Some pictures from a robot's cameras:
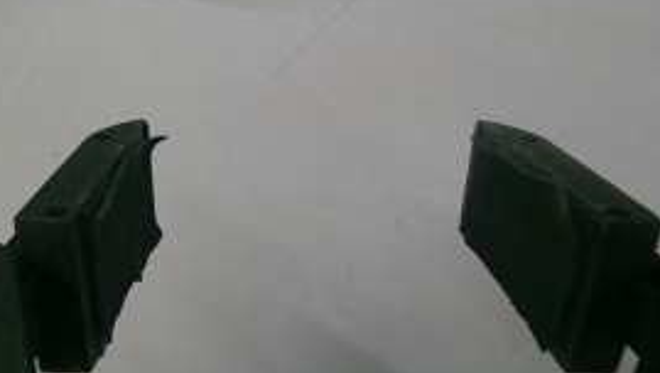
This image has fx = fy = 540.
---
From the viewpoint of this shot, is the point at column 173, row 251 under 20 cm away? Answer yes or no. yes
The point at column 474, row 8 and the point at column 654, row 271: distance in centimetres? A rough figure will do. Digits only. 18
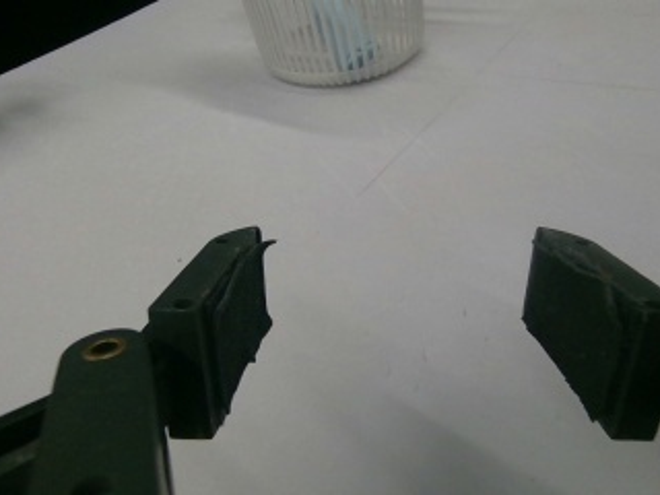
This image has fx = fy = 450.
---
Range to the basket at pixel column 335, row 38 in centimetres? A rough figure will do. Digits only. 28
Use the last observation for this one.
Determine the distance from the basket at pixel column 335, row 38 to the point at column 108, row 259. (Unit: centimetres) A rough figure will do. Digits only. 18
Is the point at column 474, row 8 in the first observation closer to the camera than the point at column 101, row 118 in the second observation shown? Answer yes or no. yes
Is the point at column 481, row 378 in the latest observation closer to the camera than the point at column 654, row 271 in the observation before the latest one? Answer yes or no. no
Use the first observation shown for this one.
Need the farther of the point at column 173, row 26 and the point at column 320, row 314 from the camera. point at column 173, row 26
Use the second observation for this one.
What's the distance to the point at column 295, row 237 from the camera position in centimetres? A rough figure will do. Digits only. 21
